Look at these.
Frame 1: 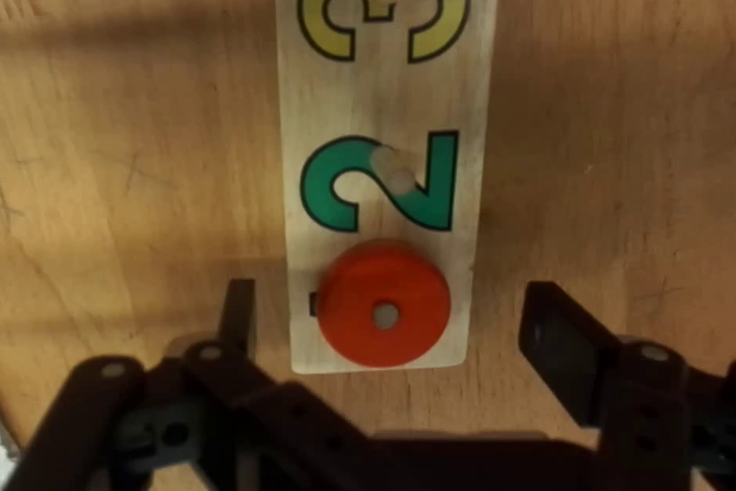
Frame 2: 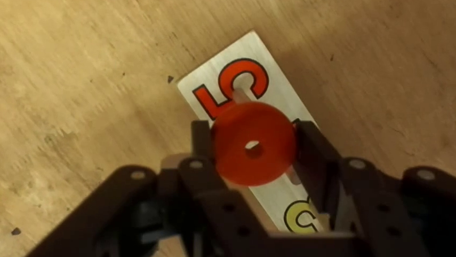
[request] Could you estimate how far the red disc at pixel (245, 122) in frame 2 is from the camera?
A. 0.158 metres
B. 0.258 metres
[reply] A. 0.158 metres
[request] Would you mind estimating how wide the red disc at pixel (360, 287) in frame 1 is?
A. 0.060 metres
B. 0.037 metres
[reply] B. 0.037 metres
